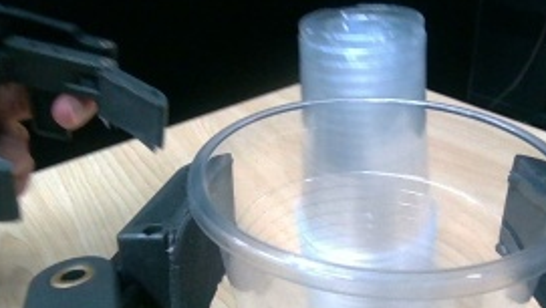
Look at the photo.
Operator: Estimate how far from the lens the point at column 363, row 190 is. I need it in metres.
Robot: approx. 0.13 m
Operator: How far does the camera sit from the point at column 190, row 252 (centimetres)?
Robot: approx. 8 cm
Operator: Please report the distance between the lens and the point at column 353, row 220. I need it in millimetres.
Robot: approx. 126 mm
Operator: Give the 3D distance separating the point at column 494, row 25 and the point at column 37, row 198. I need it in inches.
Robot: approx. 52 in
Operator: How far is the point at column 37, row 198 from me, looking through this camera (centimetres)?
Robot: approx. 44 cm
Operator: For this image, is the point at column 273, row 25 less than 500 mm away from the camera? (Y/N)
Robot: N
